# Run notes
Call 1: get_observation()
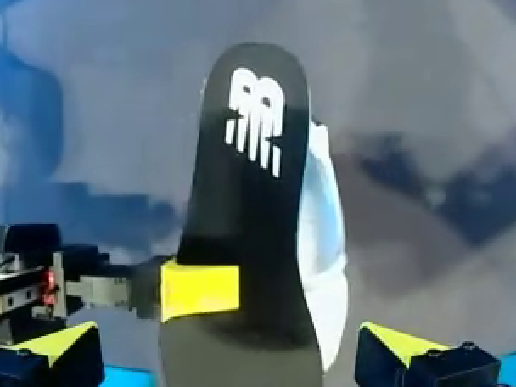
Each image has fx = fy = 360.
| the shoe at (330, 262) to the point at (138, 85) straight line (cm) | 30.6 |
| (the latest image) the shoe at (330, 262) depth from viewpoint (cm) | 28.9 |
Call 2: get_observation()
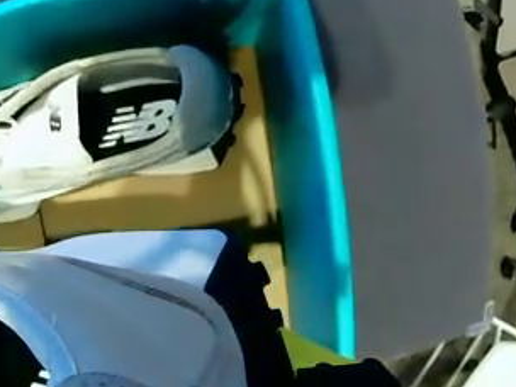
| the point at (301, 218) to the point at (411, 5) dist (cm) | 25.7 |
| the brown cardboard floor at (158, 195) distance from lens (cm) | 28.9 |
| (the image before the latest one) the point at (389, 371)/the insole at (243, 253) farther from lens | insole at (243, 253) |
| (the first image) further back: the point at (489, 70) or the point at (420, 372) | point at (489, 70) |
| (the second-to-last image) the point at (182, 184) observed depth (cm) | 41.2 |
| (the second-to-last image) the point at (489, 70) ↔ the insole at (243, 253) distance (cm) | 40.0 |
